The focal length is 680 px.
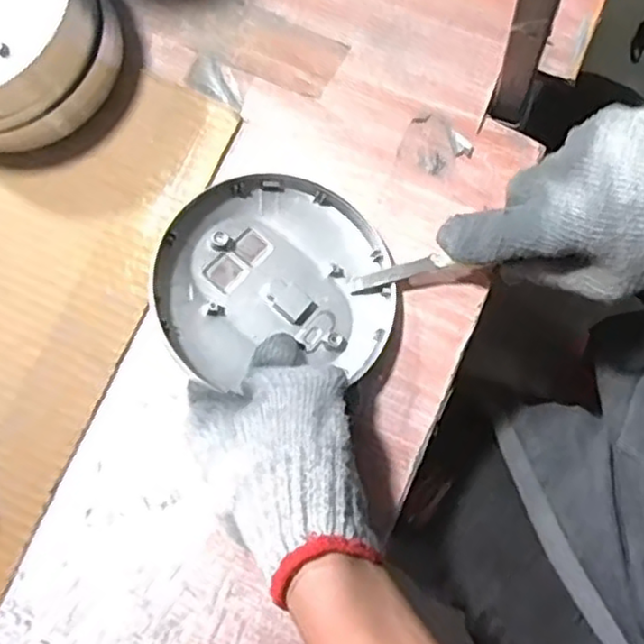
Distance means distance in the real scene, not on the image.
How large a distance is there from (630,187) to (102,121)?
335 mm

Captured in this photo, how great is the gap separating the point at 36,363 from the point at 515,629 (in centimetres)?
36.5

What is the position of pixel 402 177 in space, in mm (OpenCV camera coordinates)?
(53, -94, 426)

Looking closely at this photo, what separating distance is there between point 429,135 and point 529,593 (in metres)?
0.313

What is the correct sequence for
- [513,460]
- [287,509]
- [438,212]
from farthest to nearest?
[513,460] > [438,212] > [287,509]

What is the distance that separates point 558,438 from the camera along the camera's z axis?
1.683 ft

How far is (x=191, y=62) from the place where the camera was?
1.492 feet

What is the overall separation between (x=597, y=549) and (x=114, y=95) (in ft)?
1.431

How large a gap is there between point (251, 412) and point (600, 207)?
0.197 metres

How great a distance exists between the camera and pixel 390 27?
0.438m

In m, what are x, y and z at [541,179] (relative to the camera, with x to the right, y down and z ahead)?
(0.116, -0.075, 0.340)

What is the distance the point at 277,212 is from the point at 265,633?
9.51 inches

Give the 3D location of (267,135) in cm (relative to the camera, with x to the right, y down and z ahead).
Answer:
(-3.5, -12.5, 44.4)

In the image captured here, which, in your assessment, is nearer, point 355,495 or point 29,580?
point 355,495

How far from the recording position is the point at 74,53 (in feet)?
1.402

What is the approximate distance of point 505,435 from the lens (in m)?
0.522

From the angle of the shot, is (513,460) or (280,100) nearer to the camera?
(280,100)

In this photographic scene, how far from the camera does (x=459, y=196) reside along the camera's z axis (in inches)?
16.46

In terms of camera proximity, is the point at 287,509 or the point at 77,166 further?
the point at 77,166

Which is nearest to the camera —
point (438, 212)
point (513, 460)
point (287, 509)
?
point (287, 509)

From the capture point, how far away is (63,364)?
439 millimetres

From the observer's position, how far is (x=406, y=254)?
416mm

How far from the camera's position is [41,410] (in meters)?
0.440
